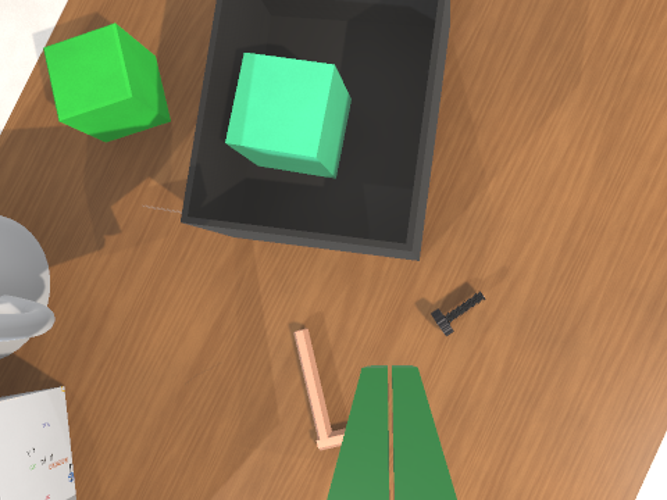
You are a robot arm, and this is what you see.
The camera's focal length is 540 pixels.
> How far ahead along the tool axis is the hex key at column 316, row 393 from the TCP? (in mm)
84 mm.
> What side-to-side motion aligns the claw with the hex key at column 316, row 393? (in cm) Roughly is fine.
Roughly 3 cm to the left for the hex key at column 316, row 393.
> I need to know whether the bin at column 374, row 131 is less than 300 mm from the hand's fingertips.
Yes.
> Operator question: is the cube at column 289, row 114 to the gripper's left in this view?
Yes.
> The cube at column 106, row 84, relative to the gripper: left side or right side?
Left, as far as I can tell.
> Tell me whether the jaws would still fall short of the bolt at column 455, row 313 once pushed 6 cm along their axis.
Yes.
